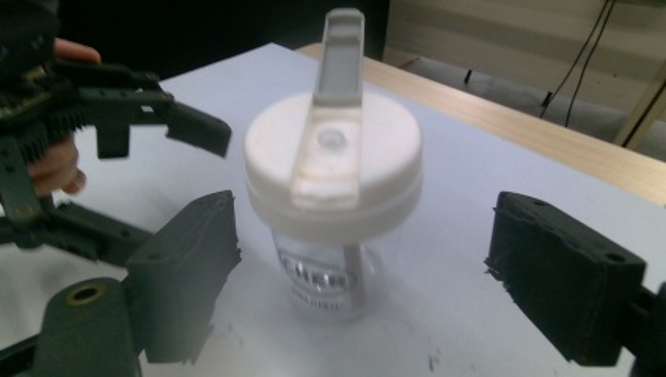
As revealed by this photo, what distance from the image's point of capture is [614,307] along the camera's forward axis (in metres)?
0.066

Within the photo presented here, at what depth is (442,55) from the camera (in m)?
1.477

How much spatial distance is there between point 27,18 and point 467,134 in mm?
333

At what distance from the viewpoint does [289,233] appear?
0.134m

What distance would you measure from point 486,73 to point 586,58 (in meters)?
0.342

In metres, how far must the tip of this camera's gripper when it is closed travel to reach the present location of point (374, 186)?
0.014

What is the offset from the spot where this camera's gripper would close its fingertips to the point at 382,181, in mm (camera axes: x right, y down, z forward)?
(9, -11, 9)

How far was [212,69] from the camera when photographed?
48.7cm

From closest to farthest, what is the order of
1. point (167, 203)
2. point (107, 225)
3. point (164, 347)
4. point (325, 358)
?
point (164, 347)
point (107, 225)
point (325, 358)
point (167, 203)

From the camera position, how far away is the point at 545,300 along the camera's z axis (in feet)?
0.258

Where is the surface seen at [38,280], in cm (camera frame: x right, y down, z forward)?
(-20.0, 6.2, 23.1)

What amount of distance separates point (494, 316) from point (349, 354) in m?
0.089

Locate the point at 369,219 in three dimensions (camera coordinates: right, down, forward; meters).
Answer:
(0.014, 0.011, 0.124)

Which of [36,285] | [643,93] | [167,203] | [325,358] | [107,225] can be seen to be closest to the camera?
[107,225]

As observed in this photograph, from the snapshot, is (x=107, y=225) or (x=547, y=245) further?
(x=107, y=225)

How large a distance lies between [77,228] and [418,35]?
1601mm

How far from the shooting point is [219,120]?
215mm

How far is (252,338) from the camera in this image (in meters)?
0.197

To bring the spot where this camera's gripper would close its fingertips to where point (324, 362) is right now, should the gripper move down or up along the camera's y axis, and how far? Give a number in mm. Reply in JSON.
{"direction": "down", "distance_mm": 86}

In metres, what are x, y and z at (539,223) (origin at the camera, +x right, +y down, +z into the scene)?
(0.049, 0.008, 0.080)

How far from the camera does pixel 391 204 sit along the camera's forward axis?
0.414 feet

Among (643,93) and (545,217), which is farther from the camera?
(643,93)

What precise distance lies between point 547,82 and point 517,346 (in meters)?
1.372

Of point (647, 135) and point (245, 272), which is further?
point (647, 135)

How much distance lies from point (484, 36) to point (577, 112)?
686mm

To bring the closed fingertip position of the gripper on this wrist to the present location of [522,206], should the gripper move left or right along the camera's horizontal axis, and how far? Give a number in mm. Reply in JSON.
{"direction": "right", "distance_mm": 40}

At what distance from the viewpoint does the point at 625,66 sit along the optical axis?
3.592 feet
